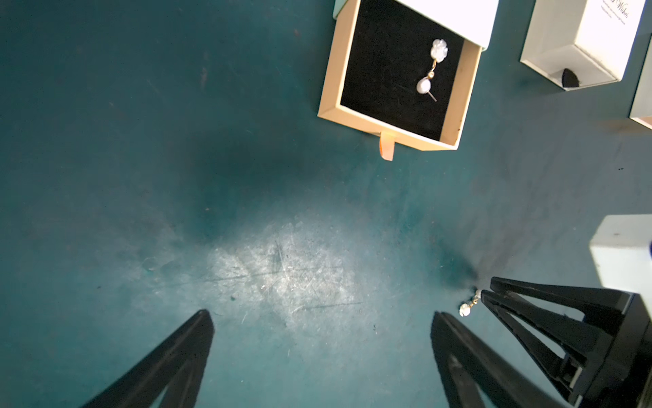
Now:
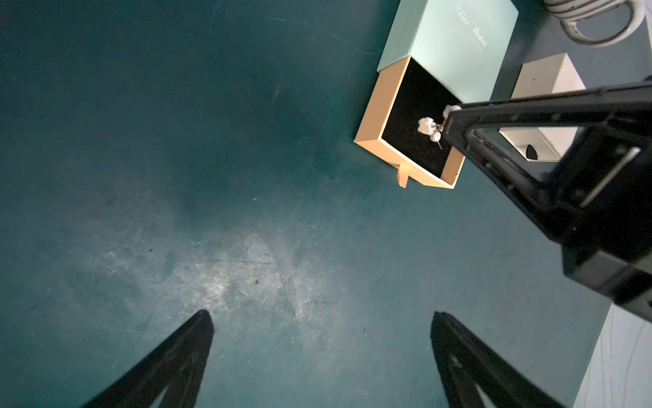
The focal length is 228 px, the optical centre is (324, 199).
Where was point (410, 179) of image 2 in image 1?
[400, 147]
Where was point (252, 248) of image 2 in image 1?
[217, 264]
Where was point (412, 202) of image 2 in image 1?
[411, 173]
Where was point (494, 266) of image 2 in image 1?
[532, 229]
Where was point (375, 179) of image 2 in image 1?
[357, 155]
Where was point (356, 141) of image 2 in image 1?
[319, 114]
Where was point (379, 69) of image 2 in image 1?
[335, 15]
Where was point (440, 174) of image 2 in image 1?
[439, 134]
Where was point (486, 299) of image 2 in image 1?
[526, 268]
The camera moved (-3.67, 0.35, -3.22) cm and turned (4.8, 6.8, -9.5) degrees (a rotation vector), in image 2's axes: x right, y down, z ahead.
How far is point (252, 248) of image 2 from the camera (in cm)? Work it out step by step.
Match in image 1: (217, 264)
Lens distortion: small
Corrected for the turn = (217, 264) rotated by (-4.8, -6.8, 9.5) degrees = (166, 268)
Parallax in x = 166 - 252 = -86 px
Pixels from centre = 166 - 324 = -158 px
Depth = (focal length × move right - pixels from centre × move ahead) / parallax = (228 × (-3.67) - (-158) × (-3.22)) / (-86) = (-836.76 - 508.76) / (-86) = -1345.52 / (-86) = 15.6 cm
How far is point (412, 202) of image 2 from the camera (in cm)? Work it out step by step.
Match in image 1: (411, 173)
Lens distortion: small
Corrected for the turn = (411, 173) rotated by (-4.8, -6.8, 9.5) degrees = (382, 205)
Parallax in x = 382 - 412 = -30 px
Pixels from centre = 382 - 324 = 58 px
Depth = (focal length × move right - pixels from centre × move ahead) / parallax = (228 × (-3.67) - 58 × (-3.22)) / (-30) = (-836.76 - (-186.76)) / (-30) = -650 / (-30) = 21.7 cm
